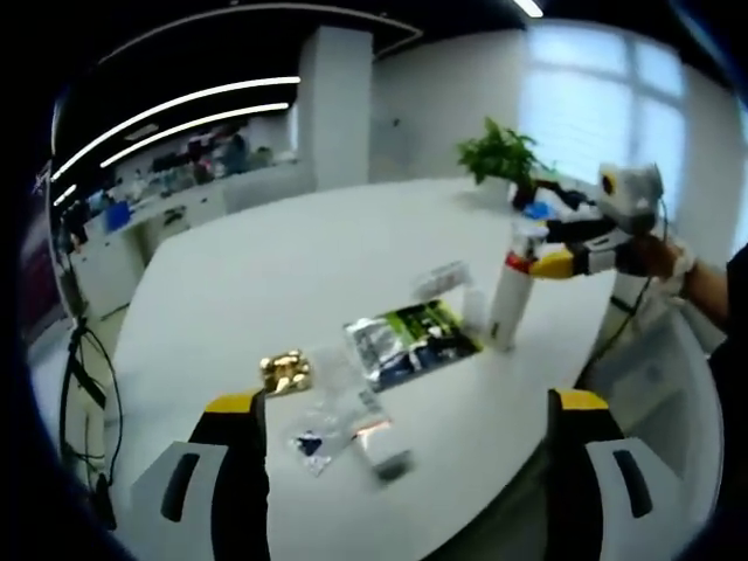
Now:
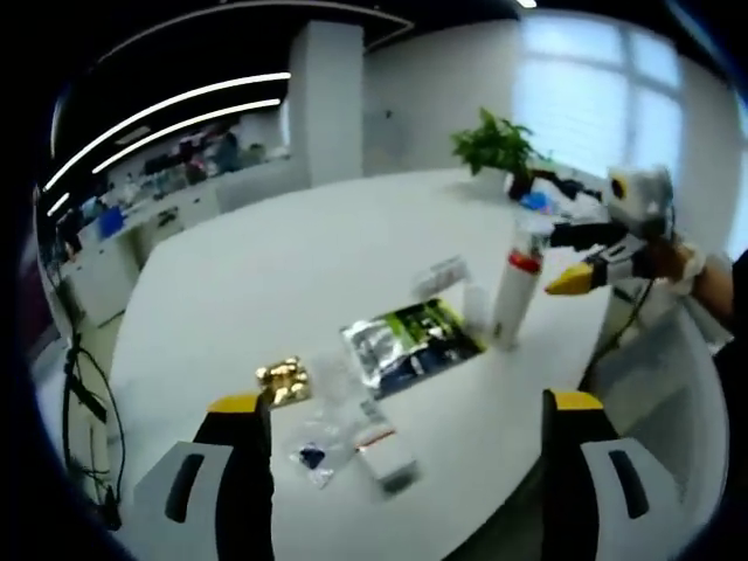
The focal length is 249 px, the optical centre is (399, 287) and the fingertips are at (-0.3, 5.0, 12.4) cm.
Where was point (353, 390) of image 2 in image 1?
[353, 381]
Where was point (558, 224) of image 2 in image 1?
[549, 222]
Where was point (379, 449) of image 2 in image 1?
[375, 437]
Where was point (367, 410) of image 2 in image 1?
[365, 400]
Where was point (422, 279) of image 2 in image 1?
[422, 282]
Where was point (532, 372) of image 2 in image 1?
[529, 371]
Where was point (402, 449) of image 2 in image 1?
[398, 438]
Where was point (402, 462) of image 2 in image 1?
[397, 450]
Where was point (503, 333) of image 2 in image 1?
[499, 334]
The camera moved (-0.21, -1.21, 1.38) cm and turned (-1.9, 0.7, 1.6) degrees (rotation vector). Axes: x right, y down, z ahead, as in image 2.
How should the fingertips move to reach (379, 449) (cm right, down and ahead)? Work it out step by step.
In image 1: (375, 437)
Lens distortion: too large to triangulate
Estimated depth ≈ 17.3 cm
Right of the camera ≈ -1.6 cm
Down from the camera ≈ 13.3 cm
Offset = (right, down, depth) - fingertips = (-1.6, 13.3, 17.3) - (-0.3, 5.0, 12.4) = (-1.3, 8.3, 4.9) cm
Between the fingers? no
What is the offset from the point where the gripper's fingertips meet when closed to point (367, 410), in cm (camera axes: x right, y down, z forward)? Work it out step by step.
In image 1: (365, 400)
Lens distortion: too large to triangulate
Estimated depth ≈ 20.4 cm
Right of the camera ≈ -2.9 cm
Down from the camera ≈ 11.1 cm
Offset = (right, down, depth) - fingertips = (-2.9, 11.1, 20.4) - (-0.3, 5.0, 12.4) = (-2.6, 6.1, 8.0) cm
Between the fingers? no
